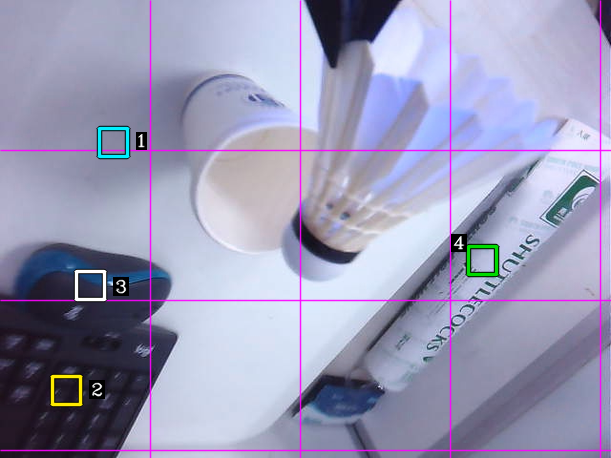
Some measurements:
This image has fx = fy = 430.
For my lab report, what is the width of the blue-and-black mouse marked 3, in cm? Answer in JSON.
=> {"result_cm": 5.2}
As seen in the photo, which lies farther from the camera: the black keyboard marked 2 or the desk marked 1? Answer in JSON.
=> {"result": "black keyboard"}
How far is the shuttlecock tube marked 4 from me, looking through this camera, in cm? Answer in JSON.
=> {"result_cm": 49.7}
